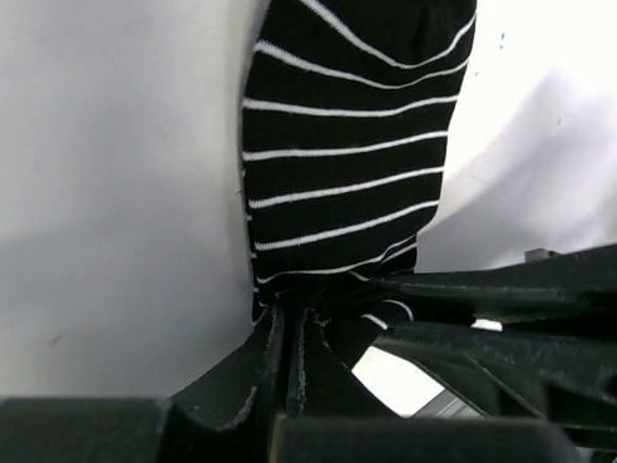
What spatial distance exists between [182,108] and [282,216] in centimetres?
3.9

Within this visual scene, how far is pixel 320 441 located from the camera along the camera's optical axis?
3.1 cm

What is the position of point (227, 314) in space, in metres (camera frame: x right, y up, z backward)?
(-0.023, -0.024, -0.142)

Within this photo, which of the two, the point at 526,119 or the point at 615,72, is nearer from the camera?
the point at 526,119

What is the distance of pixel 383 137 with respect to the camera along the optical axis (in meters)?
0.15

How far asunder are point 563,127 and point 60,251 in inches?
8.94

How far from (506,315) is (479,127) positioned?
0.07 metres

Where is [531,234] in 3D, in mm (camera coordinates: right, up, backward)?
(120, -1, -262)

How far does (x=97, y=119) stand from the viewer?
9.9cm

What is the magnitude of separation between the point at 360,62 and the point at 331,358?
0.08m

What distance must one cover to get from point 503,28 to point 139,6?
13.1 cm

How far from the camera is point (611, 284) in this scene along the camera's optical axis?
0.14m

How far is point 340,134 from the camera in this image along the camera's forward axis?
0.449ft

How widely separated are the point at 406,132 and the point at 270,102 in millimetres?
52

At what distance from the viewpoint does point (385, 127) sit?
147 mm

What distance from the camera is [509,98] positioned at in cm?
19.6

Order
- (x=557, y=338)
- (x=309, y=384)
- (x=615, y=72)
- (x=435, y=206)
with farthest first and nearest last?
(x=615, y=72)
(x=435, y=206)
(x=557, y=338)
(x=309, y=384)

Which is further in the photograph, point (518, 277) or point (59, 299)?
point (518, 277)

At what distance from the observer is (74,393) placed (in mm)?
118

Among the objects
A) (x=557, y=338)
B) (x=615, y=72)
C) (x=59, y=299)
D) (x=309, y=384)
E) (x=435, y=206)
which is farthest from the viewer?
(x=615, y=72)

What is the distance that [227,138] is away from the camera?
4.73 inches

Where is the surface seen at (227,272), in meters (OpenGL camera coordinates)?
(-0.022, -0.012, -0.136)

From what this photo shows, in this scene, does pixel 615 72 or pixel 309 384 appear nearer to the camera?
pixel 309 384
